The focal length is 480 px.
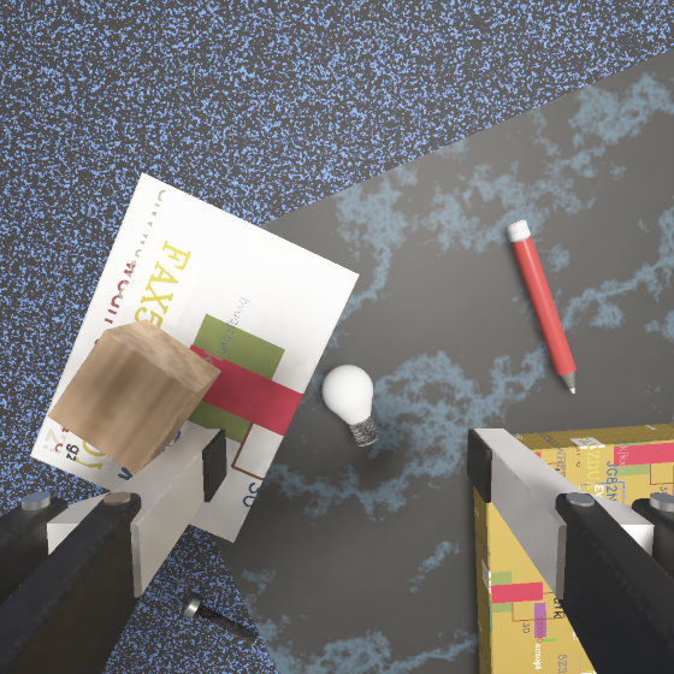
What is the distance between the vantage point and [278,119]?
218mm

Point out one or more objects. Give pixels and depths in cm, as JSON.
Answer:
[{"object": "pen", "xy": [542, 301], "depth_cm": 22.1}, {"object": "box", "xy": [220, 317], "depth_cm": 13.8}, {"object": "bolt", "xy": [218, 620], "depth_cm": 24.4}, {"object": "block", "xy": [134, 392], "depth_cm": 11.4}, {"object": "bulb", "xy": [352, 401], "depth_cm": 21.2}]

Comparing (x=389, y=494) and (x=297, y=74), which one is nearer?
(x=297, y=74)

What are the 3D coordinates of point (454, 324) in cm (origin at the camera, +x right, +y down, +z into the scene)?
(5.7, -0.6, 23.1)

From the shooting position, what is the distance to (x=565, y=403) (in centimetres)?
23.7

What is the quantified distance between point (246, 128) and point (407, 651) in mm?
278

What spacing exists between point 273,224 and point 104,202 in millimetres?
79

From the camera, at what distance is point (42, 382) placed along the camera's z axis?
0.767 feet

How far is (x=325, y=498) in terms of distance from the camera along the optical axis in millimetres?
243

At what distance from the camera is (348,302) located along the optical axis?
229 millimetres

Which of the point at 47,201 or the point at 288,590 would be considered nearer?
the point at 47,201

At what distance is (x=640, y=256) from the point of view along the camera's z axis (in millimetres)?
227

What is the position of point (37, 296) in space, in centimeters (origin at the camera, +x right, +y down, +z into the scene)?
(-14.3, -1.9, 22.8)

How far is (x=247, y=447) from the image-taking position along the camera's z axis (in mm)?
144

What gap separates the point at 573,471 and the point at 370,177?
0.164m

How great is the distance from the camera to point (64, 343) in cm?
23.1

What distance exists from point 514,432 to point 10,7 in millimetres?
304
